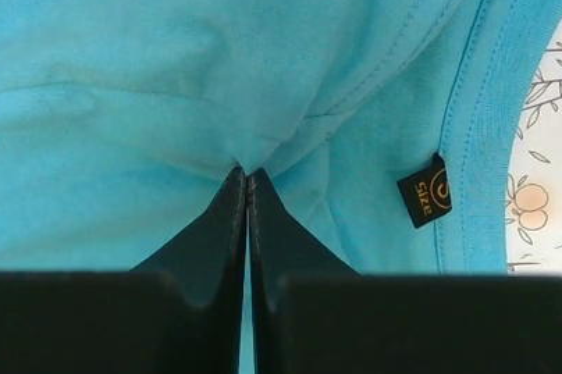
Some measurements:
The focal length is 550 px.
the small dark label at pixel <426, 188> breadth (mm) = 14
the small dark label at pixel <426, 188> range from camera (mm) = 164
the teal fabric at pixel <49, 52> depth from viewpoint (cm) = 15.5
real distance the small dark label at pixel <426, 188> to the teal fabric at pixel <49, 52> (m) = 0.117
